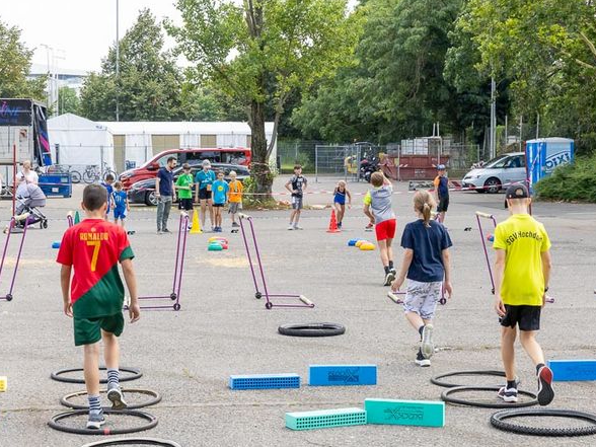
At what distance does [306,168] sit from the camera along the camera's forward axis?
7637 centimetres

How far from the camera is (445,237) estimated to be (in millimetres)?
10133

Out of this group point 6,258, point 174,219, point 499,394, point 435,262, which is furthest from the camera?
point 174,219

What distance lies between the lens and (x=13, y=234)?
83.8 feet

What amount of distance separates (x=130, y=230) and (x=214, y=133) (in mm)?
35063

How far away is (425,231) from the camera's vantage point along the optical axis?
1007 centimetres

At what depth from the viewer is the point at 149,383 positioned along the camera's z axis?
903 cm

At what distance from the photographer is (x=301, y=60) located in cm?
3628

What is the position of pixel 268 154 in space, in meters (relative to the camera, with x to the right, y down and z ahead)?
(-1.03, -2.38, 36.94)

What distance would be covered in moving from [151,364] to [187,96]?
95.2ft

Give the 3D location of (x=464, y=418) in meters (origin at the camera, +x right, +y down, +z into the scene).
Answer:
(1.22, 1.42, 7.83)

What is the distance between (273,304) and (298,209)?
43.1 feet

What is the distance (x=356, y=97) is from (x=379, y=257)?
1878 inches

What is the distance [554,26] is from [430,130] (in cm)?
3048

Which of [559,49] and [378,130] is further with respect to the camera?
[378,130]

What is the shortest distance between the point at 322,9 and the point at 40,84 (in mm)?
42318

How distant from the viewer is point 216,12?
36.0 meters

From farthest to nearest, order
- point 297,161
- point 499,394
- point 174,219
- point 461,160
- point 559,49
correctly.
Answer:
point 297,161 > point 461,160 > point 559,49 > point 174,219 > point 499,394

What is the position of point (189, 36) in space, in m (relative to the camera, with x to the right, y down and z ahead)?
(-3.67, -6.29, 36.09)

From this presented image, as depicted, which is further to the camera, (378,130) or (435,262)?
(378,130)

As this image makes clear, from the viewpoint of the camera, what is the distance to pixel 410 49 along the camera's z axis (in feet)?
187

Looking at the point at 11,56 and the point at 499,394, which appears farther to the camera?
the point at 11,56

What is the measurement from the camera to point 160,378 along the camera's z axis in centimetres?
924
